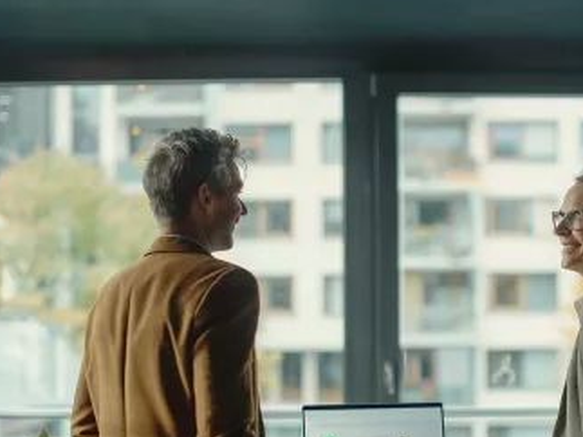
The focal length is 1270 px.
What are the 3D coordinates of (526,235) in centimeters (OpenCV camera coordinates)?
(87, 6, 466)

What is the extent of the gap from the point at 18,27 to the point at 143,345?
2.50m

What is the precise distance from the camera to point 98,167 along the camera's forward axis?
4.83m

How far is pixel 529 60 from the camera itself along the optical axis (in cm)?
464

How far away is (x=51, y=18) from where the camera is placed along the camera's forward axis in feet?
14.8

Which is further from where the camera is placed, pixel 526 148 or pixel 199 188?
pixel 526 148

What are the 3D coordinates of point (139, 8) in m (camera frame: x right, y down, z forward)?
(-0.51, -0.71, 4.34)

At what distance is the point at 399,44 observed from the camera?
4.67 metres

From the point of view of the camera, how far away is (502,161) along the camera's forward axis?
467 cm

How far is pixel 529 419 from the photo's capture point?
4668mm

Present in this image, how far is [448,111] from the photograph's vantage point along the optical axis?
4.67 metres

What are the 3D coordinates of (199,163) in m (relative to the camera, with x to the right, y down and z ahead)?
(-0.18, -0.11, 2.54)

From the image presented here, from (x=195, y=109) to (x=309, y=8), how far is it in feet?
2.23

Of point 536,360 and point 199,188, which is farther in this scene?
point 536,360

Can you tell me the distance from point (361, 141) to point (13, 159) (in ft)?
4.31

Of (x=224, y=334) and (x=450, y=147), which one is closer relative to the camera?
(x=224, y=334)

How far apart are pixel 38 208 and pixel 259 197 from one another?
0.83 meters

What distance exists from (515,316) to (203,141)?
238cm

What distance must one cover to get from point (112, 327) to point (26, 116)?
249cm

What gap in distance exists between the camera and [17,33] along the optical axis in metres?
4.71

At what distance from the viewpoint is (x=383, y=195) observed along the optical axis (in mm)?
4601
